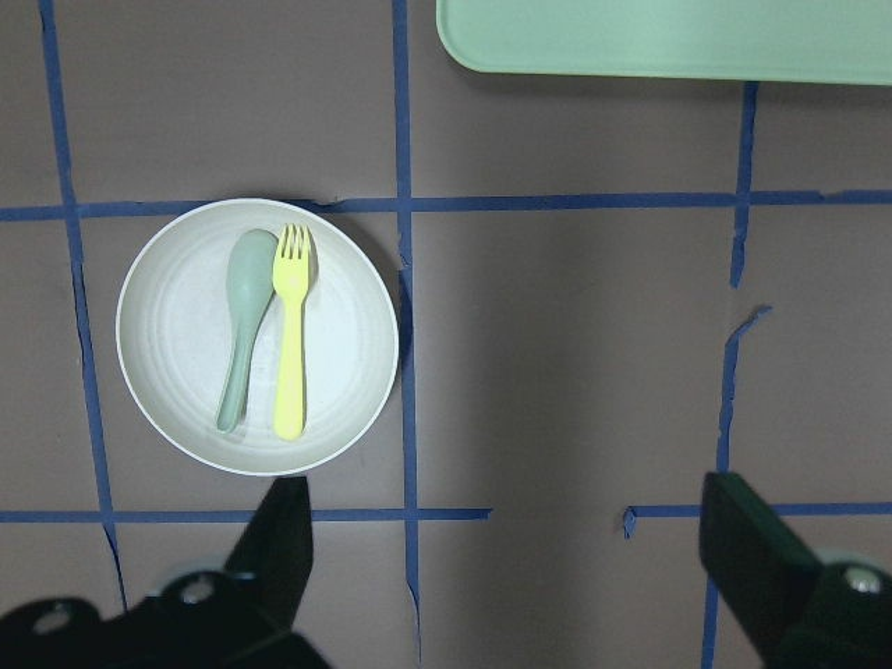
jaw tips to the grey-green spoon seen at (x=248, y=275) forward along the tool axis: 307 millimetres.
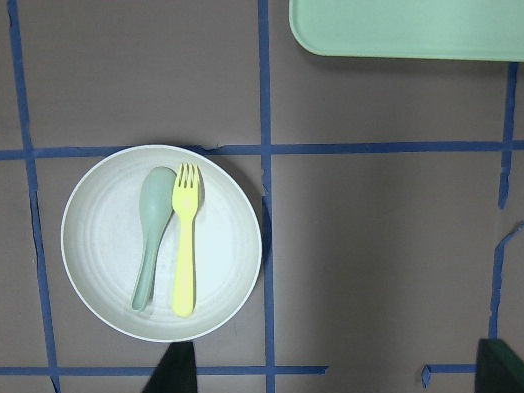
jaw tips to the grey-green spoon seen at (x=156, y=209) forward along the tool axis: 310 millimetres.
